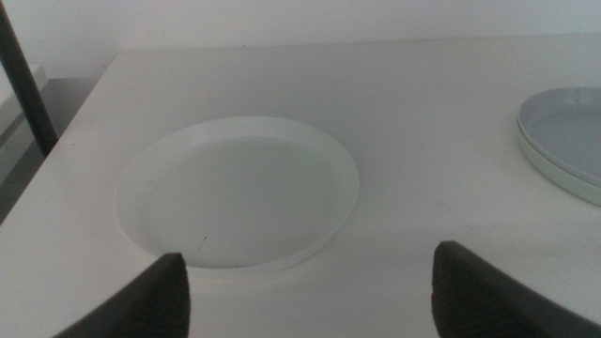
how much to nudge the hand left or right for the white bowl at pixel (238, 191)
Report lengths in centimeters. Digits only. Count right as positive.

-5.5

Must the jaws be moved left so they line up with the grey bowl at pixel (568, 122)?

No.

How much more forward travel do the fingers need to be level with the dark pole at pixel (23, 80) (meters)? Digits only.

0.276

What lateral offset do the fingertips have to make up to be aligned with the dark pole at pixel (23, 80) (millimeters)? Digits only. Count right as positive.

-246

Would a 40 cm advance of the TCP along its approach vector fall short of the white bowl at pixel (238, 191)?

No.

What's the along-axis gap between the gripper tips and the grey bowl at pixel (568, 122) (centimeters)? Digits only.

31.6

